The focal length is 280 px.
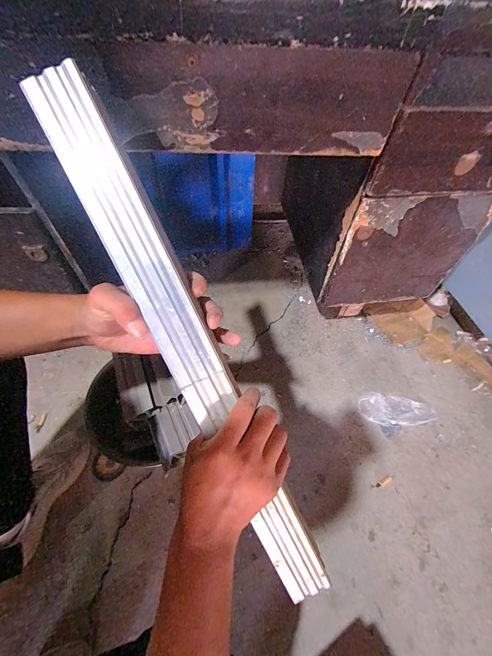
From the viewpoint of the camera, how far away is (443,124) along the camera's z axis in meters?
0.464

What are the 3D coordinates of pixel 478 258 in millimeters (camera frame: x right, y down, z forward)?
(740, -221, 899)

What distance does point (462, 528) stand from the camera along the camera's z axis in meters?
0.682

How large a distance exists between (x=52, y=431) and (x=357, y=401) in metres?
0.863

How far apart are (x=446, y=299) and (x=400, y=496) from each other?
0.737 m

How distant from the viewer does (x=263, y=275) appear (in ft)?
3.798

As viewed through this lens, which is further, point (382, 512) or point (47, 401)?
point (47, 401)

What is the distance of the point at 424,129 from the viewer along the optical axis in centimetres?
46.7

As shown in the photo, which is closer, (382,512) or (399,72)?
(399,72)

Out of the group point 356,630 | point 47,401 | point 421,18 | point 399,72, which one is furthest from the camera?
point 47,401

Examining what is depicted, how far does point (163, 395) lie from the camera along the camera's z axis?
61.5 cm

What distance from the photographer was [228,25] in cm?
30.7

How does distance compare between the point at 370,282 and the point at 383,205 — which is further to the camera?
the point at 370,282

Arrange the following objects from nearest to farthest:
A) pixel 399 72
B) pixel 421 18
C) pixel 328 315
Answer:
pixel 421 18 < pixel 399 72 < pixel 328 315

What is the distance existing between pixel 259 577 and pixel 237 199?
114.9 cm

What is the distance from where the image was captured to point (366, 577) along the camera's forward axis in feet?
2.023

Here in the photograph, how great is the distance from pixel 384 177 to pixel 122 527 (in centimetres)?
92.1

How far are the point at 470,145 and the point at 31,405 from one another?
1.186 m

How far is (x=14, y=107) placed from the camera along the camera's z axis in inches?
15.34

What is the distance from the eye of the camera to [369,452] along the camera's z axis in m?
0.768

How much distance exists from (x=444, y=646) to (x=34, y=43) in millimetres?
1160

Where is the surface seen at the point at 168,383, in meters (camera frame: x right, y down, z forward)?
(-0.174, 0.125, 0.630)

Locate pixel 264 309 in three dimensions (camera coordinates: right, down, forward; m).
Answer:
(0.069, -0.069, 1.052)
